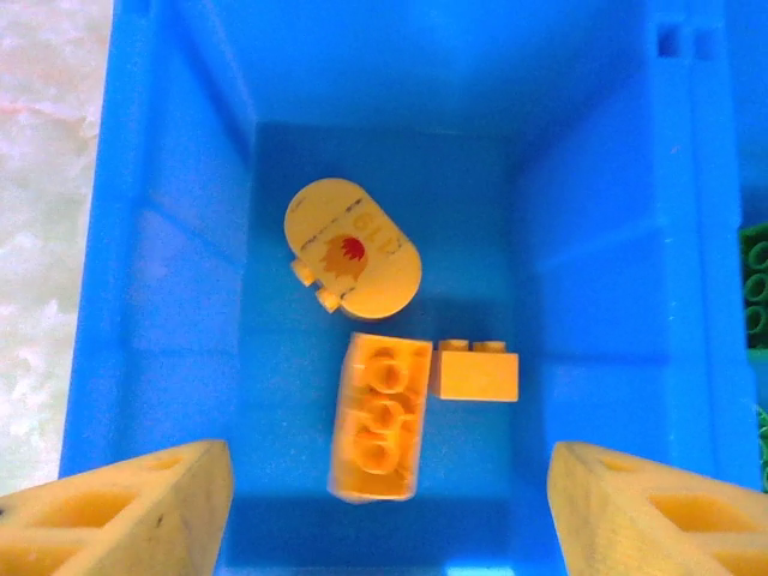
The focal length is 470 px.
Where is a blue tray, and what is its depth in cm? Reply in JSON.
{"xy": [545, 143], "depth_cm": 19.8}
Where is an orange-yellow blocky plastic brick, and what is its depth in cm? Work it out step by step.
Position in the image: (385, 372)
Opposite edges: (370, 499), (389, 337)
Size in the image = √((389 - 370)² + (499 - 337)²) = 163 px
Actual size ≈ 6.1 cm
Depth = focal length · actual size / size in the image = 470 · 6.1 / 163 = 17.6 cm
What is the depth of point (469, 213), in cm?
23.0
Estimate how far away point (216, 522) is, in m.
0.086
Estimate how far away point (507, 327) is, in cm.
22.4
